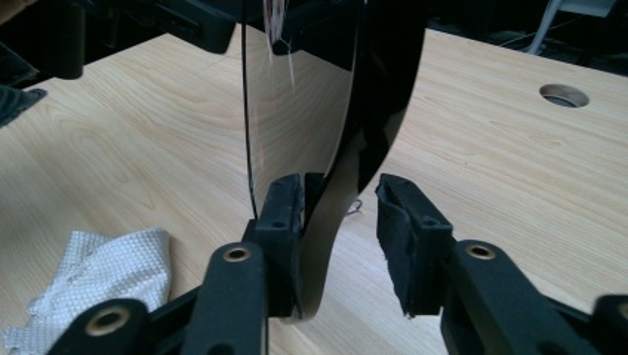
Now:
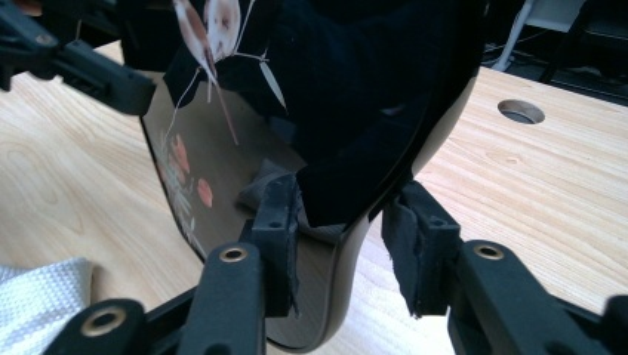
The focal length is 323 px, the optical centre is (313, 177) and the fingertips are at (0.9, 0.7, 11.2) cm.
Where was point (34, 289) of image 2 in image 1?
[125, 252]
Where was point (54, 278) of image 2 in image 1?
[140, 243]
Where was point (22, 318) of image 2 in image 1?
[119, 275]
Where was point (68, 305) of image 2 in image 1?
[155, 267]
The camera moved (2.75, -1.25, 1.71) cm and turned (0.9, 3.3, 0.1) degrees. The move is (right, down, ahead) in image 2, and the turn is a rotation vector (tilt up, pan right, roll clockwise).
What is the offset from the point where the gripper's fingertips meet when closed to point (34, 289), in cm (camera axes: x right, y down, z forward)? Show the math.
Match in image 1: (125, 252)
Lens distortion: small
With the camera's turn undone = (125, 252) rotated by (-0.9, -3.3, -0.1) degrees = (99, 261)
Shift in x = 99 - 34 = 65 px
Pixels from centre = 99 - 313 = -214 px
Depth = (focal length * move right - pixels from centre * move ahead) / shift = (323 * 2.75 - (-214) * 1.71) / 65 = (888.25 - (-365.94)) / 65 = 1254.19 / 65 = 19.3 cm
Right of the camera = (x - centre x) * depth / focal length = (34 - 313) * 19.3 / 323 = -16.7 cm
Down from the camera = (y - centre y) * depth / focal length = (289 - 177) * 19.3 / 323 = 6.7 cm
From the fingertips = (right, down, depth) - fingertips = (-16.7, 6.7, 19.3) - (0.9, 0.7, 11.2) = (-17.6, 6.0, 8.1) cm
Would the fingertips close on that exact spot? no
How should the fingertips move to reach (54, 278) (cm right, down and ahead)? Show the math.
Match in image 1: (140, 243)
Lens distortion: small
With the camera's turn undone = (140, 243) rotated by (-0.9, -3.3, -0.1) degrees = (115, 251)
Shift in x = 115 - 54 = 61 px
Pixels from centre = 115 - 313 = -198 px
Depth = (focal length * move right - pixels from centre * move ahead) / shift = (323 * 2.75 - (-198) * 1.71) / 61 = (888.25 - (-338.58)) / 61 = 1226.83 / 61 = 20.1 cm
Right of the camera ~ -16.3 cm
Down from the camera ~ 6.4 cm
From the fingertips = (right, down, depth) - fingertips = (-16.3, 6.4, 20.1) - (0.9, 0.7, 11.2) = (-17.2, 5.7, 8.9) cm
Would the fingertips close on that exact spot? no
